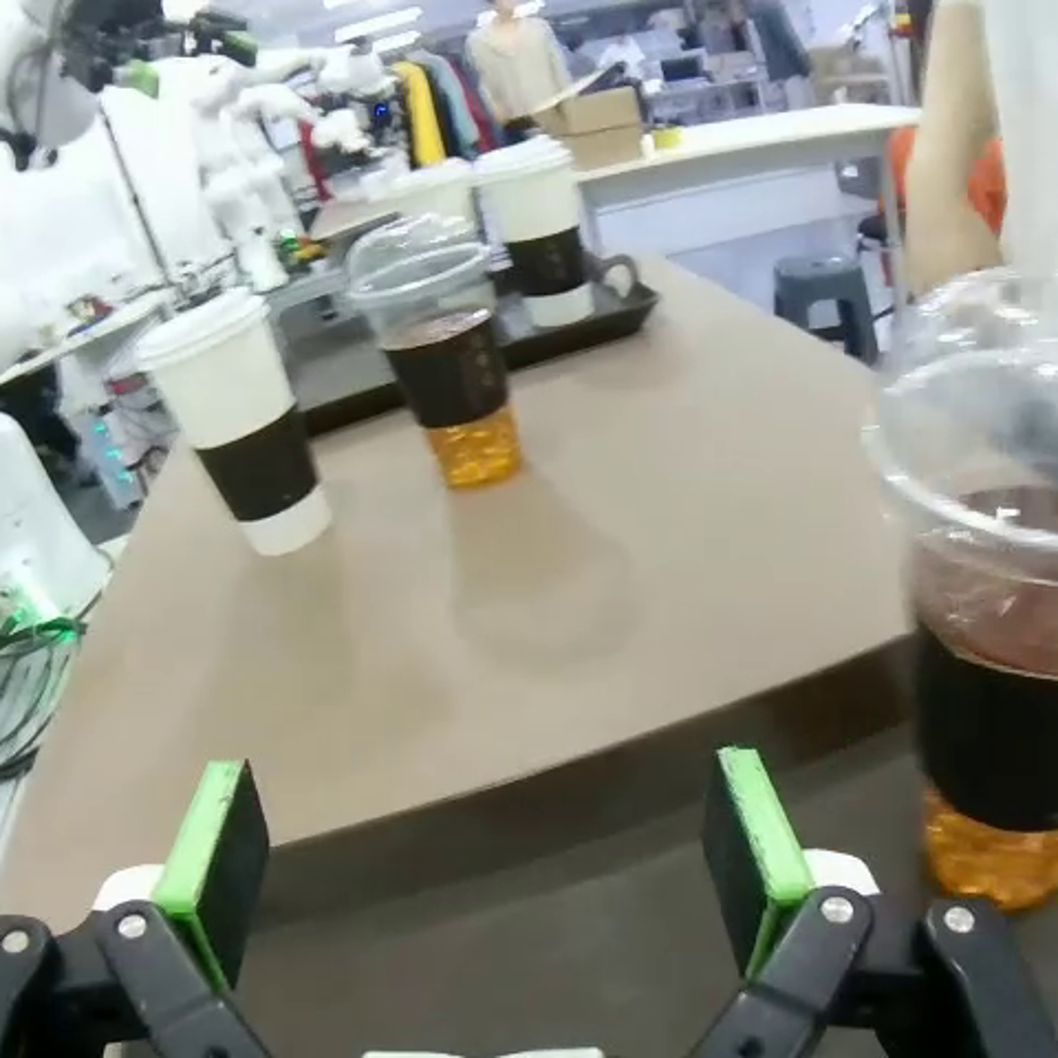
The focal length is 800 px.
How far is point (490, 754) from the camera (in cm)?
32.6
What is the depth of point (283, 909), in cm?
27.1
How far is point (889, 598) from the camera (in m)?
0.331
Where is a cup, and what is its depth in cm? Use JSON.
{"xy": [210, 358], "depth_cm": 44.8}
